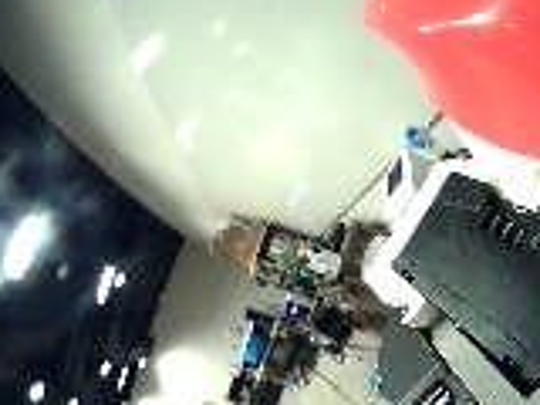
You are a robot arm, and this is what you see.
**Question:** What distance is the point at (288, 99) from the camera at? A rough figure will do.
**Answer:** 1.1 metres.

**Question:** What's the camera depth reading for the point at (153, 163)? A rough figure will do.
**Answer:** 2.7 metres.

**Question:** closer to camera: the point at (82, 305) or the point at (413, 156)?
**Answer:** The point at (413, 156).

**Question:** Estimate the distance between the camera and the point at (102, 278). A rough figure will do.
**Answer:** 3.8 metres.

